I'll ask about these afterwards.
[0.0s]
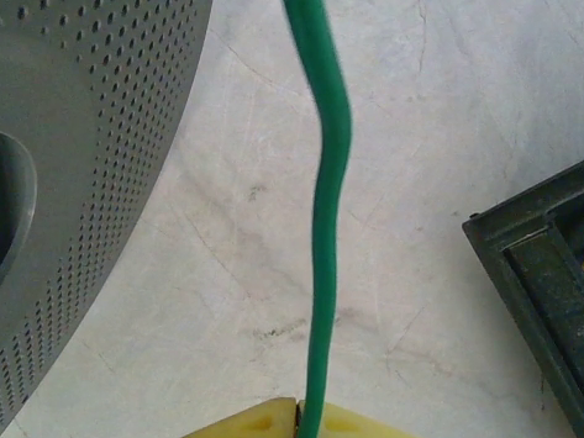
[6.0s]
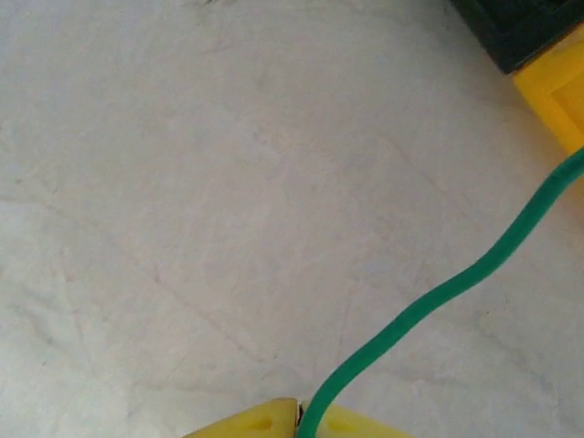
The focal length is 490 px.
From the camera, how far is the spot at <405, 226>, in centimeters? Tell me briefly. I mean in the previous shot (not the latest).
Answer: Looks like 21 centimeters.
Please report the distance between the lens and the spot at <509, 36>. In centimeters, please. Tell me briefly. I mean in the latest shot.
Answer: 21 centimeters from the camera.
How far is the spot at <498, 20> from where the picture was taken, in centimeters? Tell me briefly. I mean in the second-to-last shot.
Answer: Estimated at 24 centimeters.
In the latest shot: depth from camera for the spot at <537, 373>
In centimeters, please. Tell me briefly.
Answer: 23 centimeters from the camera.
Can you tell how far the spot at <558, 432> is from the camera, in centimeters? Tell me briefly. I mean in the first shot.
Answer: About 19 centimeters from the camera.
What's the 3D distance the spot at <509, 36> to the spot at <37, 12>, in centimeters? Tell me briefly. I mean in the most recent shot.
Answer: About 21 centimeters apart.
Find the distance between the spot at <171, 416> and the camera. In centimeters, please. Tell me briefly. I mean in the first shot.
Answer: That's 17 centimeters.
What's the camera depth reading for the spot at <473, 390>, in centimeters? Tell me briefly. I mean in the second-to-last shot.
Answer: 19 centimeters.
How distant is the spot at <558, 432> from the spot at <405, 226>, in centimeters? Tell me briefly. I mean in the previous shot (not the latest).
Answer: The distance is about 11 centimeters.
